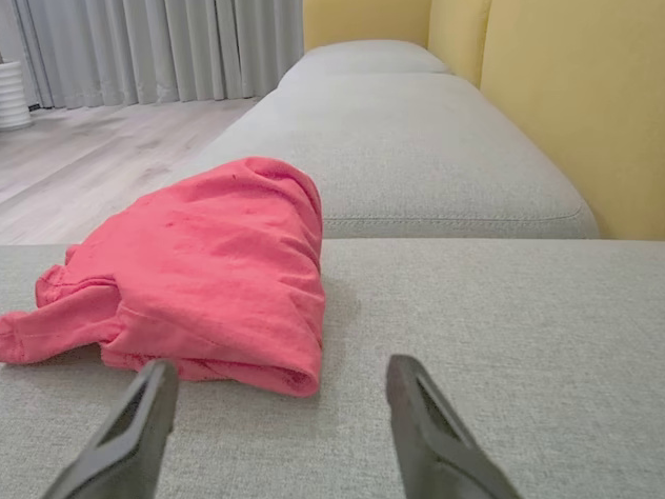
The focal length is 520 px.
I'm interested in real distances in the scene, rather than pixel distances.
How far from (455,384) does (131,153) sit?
2.41 metres

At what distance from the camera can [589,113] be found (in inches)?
30.41

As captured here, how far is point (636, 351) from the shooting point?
0.27 meters

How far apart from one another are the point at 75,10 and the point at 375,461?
13.523ft

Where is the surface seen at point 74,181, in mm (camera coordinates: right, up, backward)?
(-1010, 270, -1991)

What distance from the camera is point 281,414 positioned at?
222 mm

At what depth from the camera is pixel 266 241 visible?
10.73 inches

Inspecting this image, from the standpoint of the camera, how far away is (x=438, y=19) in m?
2.32

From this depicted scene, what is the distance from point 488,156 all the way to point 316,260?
488 mm

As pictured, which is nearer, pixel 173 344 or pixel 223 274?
pixel 173 344

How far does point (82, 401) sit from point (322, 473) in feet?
0.40

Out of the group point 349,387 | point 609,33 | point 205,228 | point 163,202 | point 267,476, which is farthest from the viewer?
point 609,33

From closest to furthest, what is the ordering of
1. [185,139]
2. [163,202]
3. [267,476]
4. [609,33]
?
[267,476], [163,202], [609,33], [185,139]

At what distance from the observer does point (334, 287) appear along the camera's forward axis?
0.33 meters

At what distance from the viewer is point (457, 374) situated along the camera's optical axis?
0.25m

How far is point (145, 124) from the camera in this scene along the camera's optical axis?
2.99 meters

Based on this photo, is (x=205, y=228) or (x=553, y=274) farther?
(x=553, y=274)

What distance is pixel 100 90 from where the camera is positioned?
3717 millimetres

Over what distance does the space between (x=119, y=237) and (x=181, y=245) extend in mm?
44

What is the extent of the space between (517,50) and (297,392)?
1.15 m

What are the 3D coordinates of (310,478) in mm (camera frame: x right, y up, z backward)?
(-8, -88, -190)

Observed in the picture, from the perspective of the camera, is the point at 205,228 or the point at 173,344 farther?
the point at 205,228

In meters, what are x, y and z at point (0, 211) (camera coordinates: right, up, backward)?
(-1.141, 0.141, -1.704)
